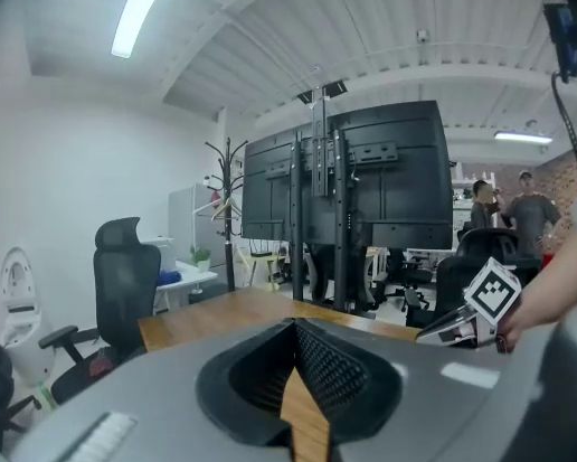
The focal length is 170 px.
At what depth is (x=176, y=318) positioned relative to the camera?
0.564m

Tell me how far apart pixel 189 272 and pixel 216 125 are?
254.7 centimetres

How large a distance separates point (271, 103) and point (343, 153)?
2674mm

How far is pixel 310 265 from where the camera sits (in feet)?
4.783

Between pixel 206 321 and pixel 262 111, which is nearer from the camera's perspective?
pixel 206 321

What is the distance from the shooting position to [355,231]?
0.717m

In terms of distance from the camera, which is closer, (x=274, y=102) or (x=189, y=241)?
(x=189, y=241)

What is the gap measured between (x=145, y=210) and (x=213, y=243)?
0.959 metres

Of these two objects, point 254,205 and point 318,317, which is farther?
point 254,205

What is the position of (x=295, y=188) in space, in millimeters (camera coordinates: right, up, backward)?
(32, 196, -764)

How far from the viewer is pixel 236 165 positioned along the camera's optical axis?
2673mm

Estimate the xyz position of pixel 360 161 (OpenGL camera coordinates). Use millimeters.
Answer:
(297, 294, -643)

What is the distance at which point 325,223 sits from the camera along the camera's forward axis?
786 millimetres

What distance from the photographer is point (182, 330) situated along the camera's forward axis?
48.7 cm

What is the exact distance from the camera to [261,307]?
700mm

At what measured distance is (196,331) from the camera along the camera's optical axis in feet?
1.609

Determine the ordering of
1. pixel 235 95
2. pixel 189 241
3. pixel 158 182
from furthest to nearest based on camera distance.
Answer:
pixel 235 95 → pixel 158 182 → pixel 189 241

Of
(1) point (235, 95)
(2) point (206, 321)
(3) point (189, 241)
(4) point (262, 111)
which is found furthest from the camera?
(4) point (262, 111)

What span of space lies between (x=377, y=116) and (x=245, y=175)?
0.898m

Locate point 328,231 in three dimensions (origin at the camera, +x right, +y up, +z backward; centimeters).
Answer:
(18.6, 0.1, -77.7)

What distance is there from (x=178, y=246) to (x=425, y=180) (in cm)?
210.6

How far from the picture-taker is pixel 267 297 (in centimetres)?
81.1

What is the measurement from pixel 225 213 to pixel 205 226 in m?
0.578
